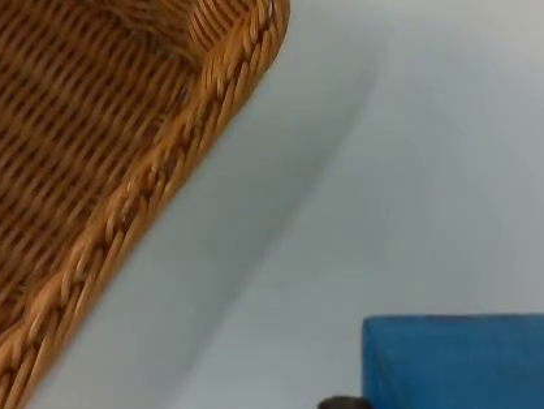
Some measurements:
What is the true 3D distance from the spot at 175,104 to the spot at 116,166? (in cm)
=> 3.8
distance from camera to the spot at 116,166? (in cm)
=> 34.2
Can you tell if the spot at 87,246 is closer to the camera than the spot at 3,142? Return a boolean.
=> True
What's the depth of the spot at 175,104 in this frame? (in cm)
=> 35.3
